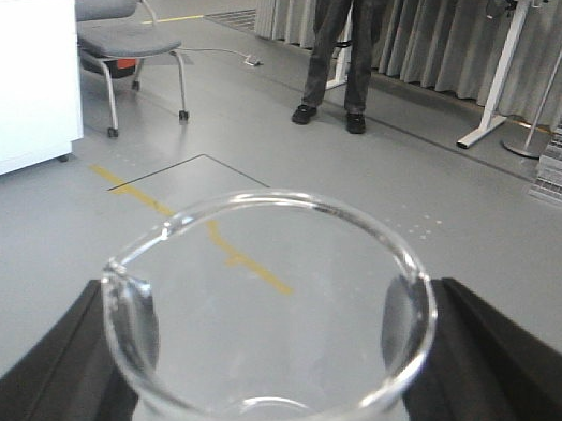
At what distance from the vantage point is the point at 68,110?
2222 mm

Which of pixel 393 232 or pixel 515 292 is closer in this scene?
pixel 393 232

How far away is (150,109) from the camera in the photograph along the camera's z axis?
294.6 centimetres

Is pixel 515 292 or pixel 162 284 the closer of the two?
pixel 162 284

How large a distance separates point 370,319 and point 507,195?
2685mm

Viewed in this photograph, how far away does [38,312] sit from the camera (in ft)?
5.158

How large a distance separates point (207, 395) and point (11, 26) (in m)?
2.097

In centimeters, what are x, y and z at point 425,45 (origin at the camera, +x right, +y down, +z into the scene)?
(101.1, -116.1, 368.5)

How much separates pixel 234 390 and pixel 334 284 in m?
0.042

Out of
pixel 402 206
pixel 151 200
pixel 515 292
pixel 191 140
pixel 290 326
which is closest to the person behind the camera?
pixel 290 326

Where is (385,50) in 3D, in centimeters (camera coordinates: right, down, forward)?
(77.2, -118.3, 387.3)

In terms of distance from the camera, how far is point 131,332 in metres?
0.105

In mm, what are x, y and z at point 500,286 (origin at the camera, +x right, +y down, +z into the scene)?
(790, 273, 1961)

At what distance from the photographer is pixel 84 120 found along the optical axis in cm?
272.4

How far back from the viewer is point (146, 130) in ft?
8.899

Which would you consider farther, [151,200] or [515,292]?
[151,200]

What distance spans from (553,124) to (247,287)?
366.4 cm

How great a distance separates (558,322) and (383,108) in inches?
74.83

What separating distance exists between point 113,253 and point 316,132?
1.479 metres

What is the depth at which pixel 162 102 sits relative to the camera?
120.28 inches

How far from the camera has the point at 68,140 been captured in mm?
2296

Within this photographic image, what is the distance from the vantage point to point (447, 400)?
89 mm

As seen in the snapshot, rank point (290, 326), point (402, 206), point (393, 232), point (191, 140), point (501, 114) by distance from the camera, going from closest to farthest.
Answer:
point (393, 232) → point (290, 326) → point (402, 206) → point (191, 140) → point (501, 114)
